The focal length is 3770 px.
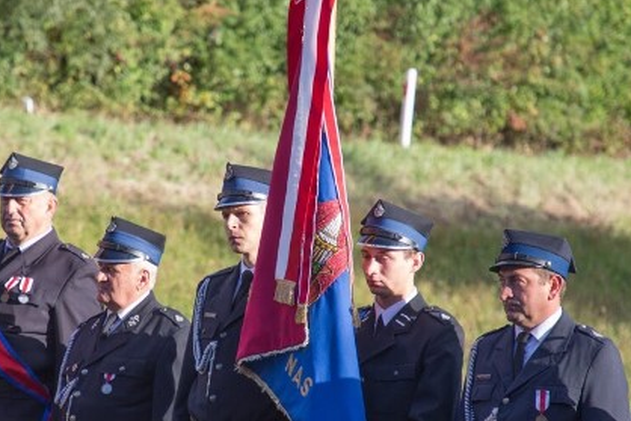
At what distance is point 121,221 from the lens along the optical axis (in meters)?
14.9

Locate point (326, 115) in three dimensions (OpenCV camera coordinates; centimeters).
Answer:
(4, -35, 1405)

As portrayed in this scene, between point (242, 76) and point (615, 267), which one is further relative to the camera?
point (242, 76)

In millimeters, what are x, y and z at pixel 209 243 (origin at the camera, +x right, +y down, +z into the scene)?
(-1035, 323, 36644)

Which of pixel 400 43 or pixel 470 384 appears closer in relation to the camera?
pixel 470 384

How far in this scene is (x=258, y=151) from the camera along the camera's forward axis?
4728cm

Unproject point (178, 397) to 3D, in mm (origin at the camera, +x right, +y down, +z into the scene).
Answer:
(-529, 724, 14565)

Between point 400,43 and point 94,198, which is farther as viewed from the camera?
point 400,43

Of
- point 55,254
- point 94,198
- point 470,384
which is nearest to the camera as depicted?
point 470,384

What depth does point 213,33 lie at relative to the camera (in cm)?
6203

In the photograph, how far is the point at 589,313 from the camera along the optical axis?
36.8 m

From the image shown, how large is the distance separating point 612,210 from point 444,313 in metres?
36.4

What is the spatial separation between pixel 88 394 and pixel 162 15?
45.5 meters

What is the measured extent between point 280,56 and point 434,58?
5.66m

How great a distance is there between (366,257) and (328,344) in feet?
1.30

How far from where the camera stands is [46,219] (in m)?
16.0

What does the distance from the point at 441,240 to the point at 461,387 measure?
92.1ft

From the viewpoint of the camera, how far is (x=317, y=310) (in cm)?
1372

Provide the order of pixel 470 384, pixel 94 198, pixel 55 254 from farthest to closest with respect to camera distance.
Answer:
pixel 94 198 > pixel 55 254 > pixel 470 384

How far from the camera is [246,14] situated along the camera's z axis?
6211 centimetres

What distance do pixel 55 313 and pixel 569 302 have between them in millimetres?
22717

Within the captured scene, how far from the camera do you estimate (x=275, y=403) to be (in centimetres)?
1377

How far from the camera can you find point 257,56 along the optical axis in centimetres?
6222
